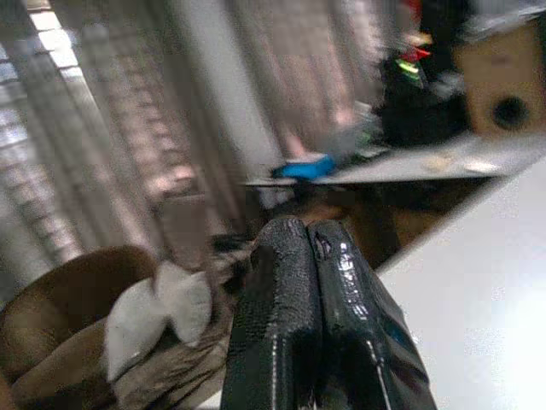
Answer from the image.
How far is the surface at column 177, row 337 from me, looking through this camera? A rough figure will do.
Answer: Roughly 41 in from the viewpoint.
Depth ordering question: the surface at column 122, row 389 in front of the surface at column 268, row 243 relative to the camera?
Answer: No.
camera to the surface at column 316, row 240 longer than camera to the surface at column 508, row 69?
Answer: No.
